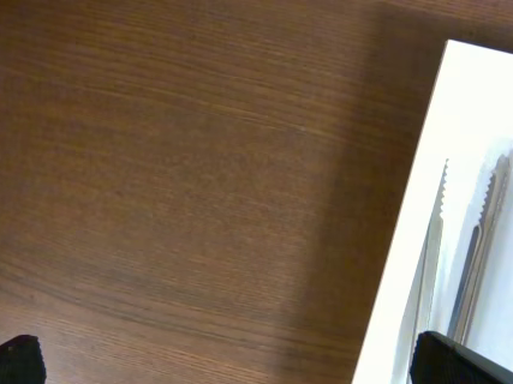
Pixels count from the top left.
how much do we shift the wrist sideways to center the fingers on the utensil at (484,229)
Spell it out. Eighteen centimetres right.
